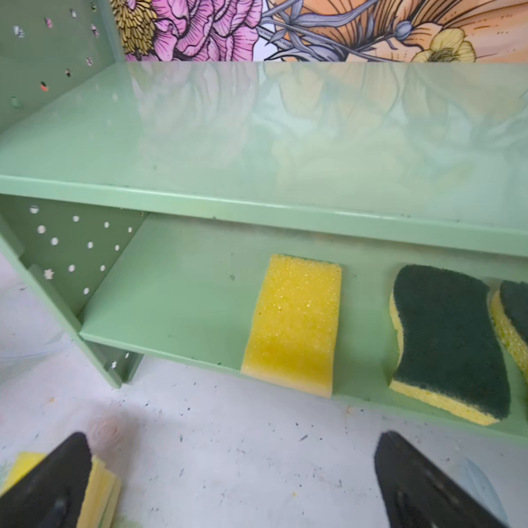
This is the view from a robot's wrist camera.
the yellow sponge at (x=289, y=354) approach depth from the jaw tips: 11 centimeters.
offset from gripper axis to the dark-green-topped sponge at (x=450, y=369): 15 centimeters to the right, 6 centimeters down.
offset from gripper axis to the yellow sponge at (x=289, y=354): 5 centimeters to the right, 6 centimeters down.
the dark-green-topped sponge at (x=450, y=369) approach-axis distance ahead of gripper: 9 centimeters.
